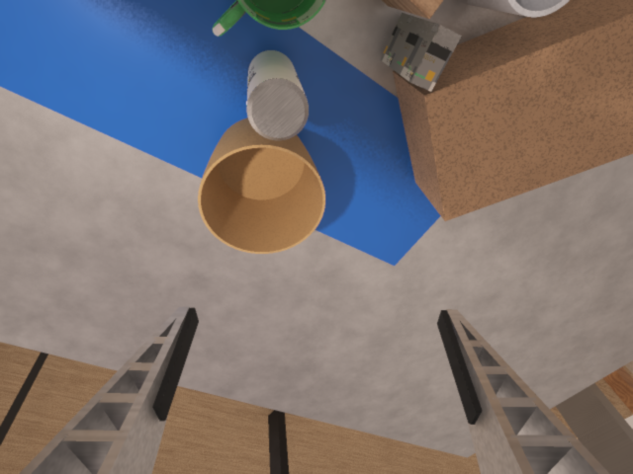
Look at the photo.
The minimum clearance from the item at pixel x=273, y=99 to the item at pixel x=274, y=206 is 0.012 m.
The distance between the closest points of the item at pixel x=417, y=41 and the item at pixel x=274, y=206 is 0.121 m.
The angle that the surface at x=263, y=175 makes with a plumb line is 90°.
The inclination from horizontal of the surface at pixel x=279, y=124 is 0°.
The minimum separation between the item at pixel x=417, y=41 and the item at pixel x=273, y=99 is 0.100 m.
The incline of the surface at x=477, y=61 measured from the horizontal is 90°.
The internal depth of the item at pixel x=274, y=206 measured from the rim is 0.104 m.
